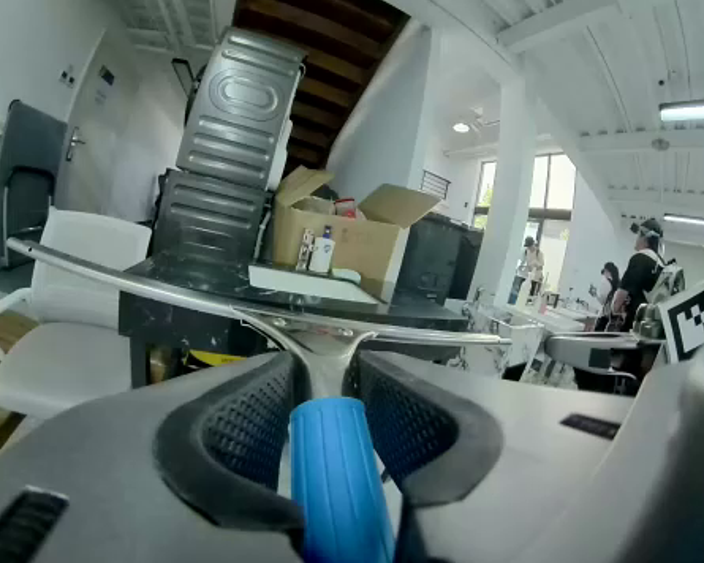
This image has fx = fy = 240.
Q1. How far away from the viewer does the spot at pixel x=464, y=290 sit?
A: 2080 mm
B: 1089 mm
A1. A

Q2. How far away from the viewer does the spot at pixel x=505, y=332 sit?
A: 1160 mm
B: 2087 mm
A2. A

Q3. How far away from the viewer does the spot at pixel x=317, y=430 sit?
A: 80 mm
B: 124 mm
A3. A

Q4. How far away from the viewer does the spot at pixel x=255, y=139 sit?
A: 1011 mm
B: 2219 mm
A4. A

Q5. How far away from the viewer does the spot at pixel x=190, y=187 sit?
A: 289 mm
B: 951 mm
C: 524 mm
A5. B

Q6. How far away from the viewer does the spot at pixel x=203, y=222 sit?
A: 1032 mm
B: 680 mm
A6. A

